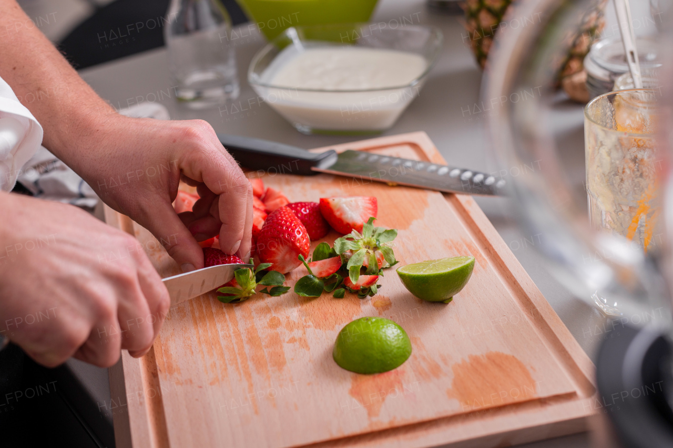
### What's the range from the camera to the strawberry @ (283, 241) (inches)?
approx. 24.0 in

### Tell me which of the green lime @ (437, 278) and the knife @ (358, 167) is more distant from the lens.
the knife

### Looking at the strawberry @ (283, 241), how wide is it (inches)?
approx. 1.5 in

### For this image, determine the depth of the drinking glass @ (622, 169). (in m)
approx. 0.536 m

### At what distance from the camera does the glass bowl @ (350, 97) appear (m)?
approx. 0.764 m

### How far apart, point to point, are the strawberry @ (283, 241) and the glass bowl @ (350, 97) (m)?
approx. 0.208 m

